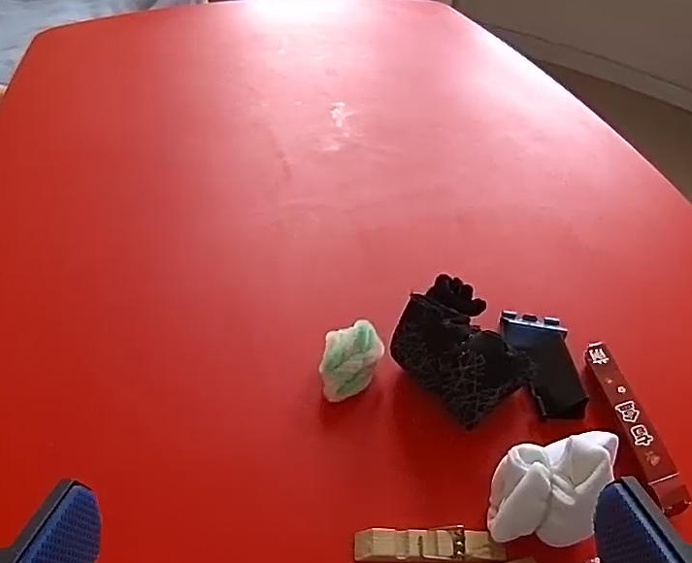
I'd like to know how much farther pixel (149, 55) is than pixel (434, 480) from where the camera is. Looks like 29.1 centimeters.
I'd like to know how much farther pixel (75, 111) is than pixel (446, 511) from where the camera is. Looks like 21.7 centimeters.
I'd like to know how much farther pixel (113, 73) is than pixel (181, 375) from where the camera is. Looks like 23.6 centimeters.
Is pixel (612, 105) in excess of 80 centimeters from the lens? True or false? true
